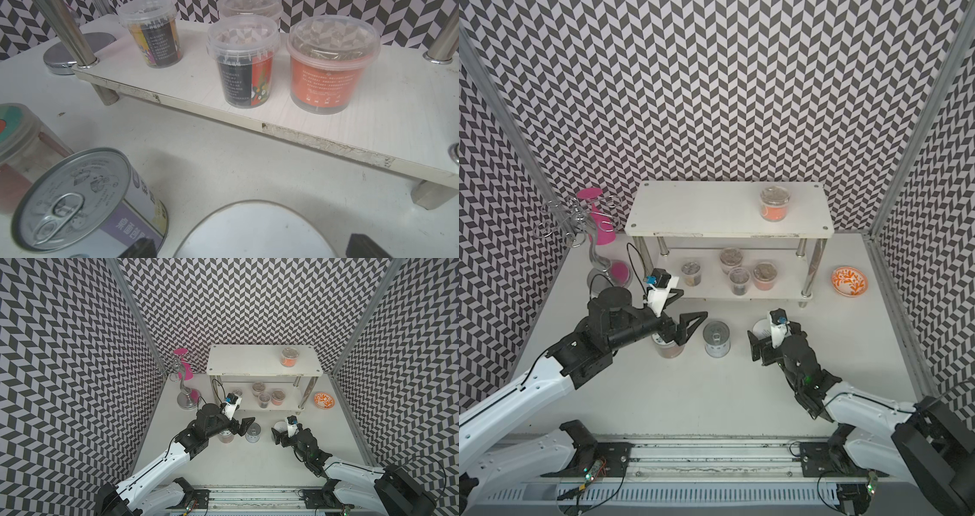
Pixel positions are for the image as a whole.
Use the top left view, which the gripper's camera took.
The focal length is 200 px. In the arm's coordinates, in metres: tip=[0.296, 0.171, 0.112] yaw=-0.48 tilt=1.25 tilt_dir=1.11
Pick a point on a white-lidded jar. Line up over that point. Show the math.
White-lidded jar: pixel (251, 257)
Spot straight below the gripper: (249, 245)
Offset right in the image ≈ 0.001 m
Offset up in the image ≈ -0.005 m
Image right, in the arm's axes = (cos(yaw), sin(yaw)) = (cos(-0.48), sin(-0.48)) = (0.887, -0.462)
Image up, in the arm's axes = (-sin(yaw), cos(yaw)) = (0.462, 0.887)
Move = offset right × image right + offset up × image up = 0.001 × (0.887, -0.462) + (-0.005) × (0.462, 0.887) = (-0.001, -0.005) m
Goal = tip + move = (0.296, 0.171) + (-0.001, -0.005) = (0.295, 0.166) m
Distance to move = √((-0.001)² + (-0.005)²) = 0.005 m
Lined up to begin with (within 0.02 m)? 0.005 < 0.02, so yes
